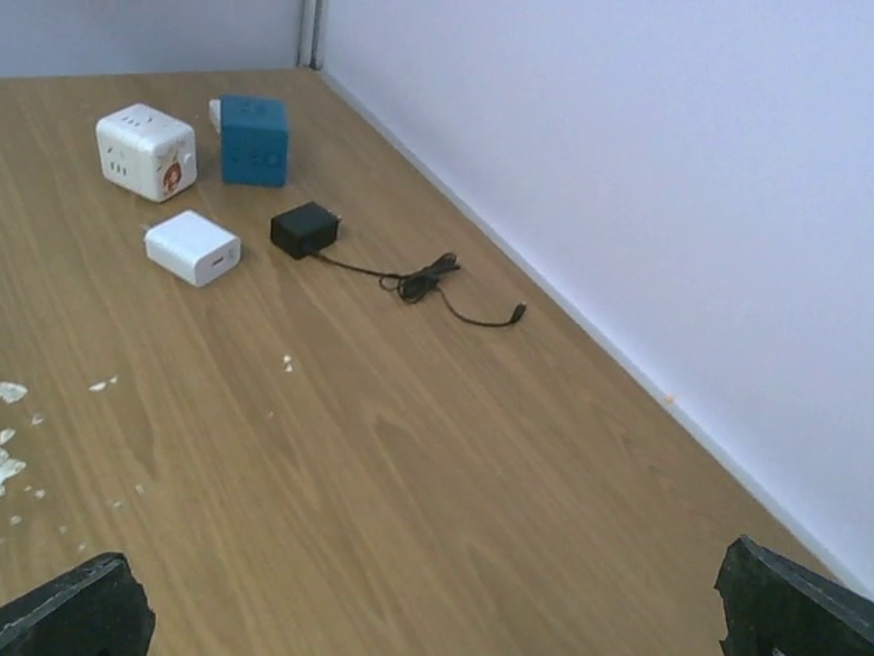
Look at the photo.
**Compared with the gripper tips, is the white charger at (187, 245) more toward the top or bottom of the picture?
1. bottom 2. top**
2

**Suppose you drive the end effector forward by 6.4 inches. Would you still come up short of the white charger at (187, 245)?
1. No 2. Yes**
2

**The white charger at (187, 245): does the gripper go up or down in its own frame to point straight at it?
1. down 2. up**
1

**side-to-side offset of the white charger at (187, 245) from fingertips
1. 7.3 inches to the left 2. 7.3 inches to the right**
1

